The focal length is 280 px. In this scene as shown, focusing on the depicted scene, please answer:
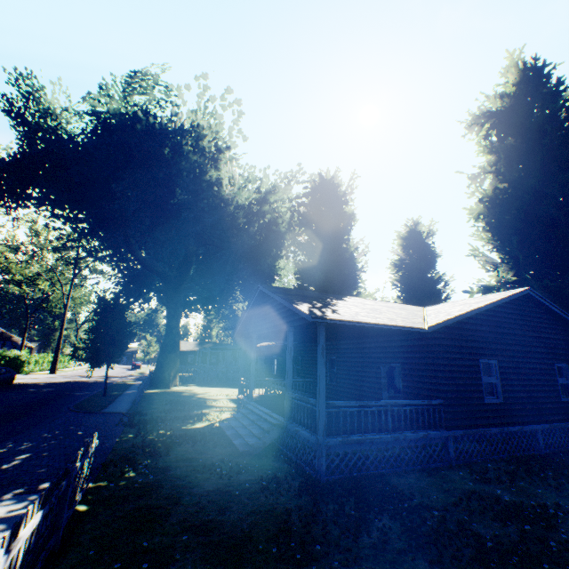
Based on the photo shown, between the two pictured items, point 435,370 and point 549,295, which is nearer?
point 435,370

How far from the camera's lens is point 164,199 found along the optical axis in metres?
20.9

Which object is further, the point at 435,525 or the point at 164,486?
the point at 164,486

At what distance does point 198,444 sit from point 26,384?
27379mm

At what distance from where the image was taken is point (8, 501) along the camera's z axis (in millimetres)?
6012

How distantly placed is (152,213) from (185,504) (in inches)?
787

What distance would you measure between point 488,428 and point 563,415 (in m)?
5.04

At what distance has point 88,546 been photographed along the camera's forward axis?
4.89m

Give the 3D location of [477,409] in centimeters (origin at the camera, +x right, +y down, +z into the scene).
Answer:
(720, 465, 1059)

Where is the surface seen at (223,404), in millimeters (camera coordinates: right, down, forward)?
(-4298, 8502, 20078)

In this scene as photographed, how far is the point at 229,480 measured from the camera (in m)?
7.74

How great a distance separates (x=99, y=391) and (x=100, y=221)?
546 inches

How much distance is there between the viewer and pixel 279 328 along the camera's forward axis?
479 inches

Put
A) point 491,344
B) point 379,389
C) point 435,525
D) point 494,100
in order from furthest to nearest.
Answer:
1. point 494,100
2. point 379,389
3. point 491,344
4. point 435,525

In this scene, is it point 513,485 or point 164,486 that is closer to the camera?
point 164,486

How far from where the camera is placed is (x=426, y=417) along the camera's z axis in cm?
973

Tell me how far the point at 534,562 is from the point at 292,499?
4.54 meters

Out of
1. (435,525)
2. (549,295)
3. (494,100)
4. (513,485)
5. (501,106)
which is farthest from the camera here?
(494,100)

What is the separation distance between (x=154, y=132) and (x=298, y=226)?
12.6 m

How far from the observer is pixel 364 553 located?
197 inches

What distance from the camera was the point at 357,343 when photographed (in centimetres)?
1511

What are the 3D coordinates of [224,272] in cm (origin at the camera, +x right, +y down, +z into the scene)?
(-590, -118, 2797)

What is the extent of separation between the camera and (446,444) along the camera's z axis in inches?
386
